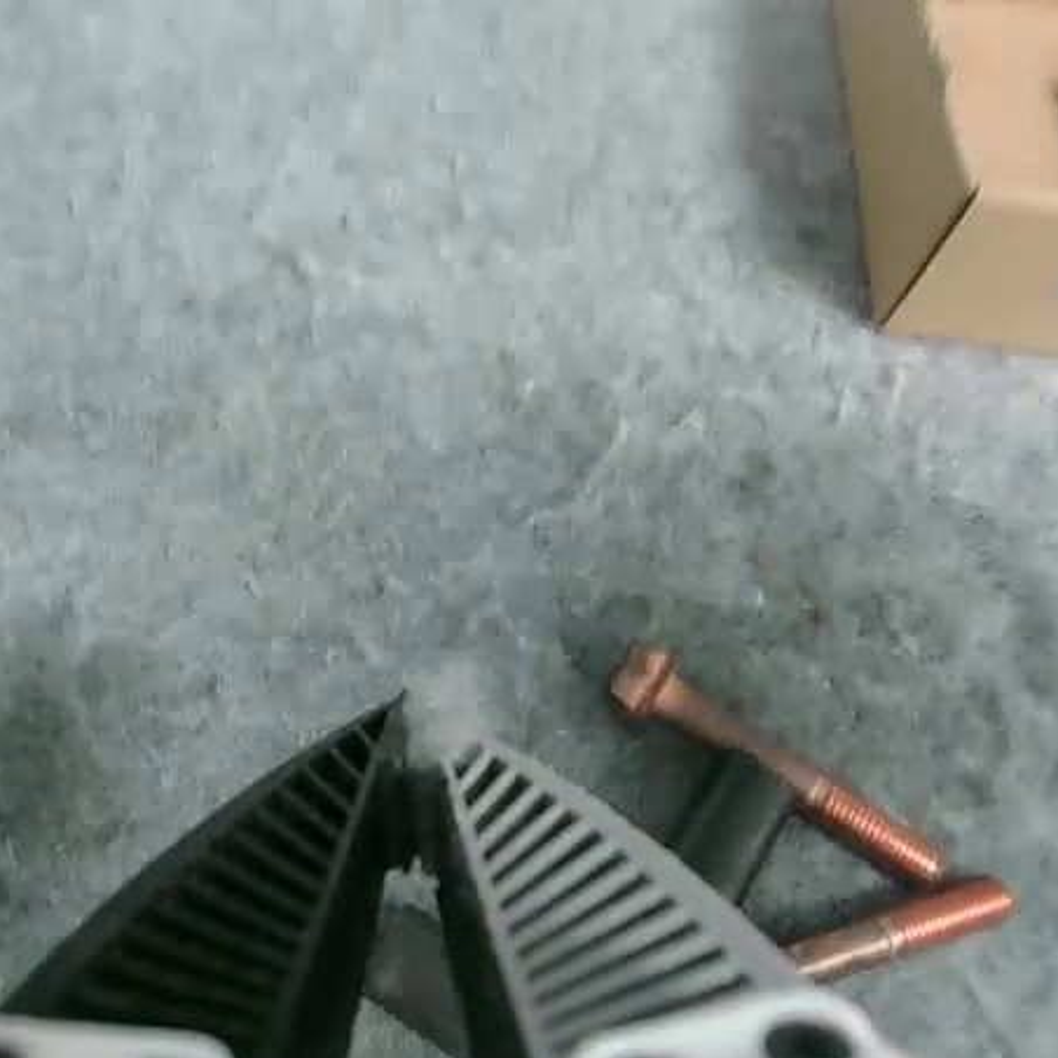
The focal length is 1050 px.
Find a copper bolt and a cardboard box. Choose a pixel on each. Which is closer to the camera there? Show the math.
Copper bolt: at (647, 684), depth ≈ 21.6 cm
Cardboard box: at (995, 235), depth ≈ 24.2 cm
Comparison: 21.6 < 24.2
Closer: copper bolt
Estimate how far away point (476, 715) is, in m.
0.221
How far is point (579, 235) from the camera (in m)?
0.286
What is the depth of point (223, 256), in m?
0.272
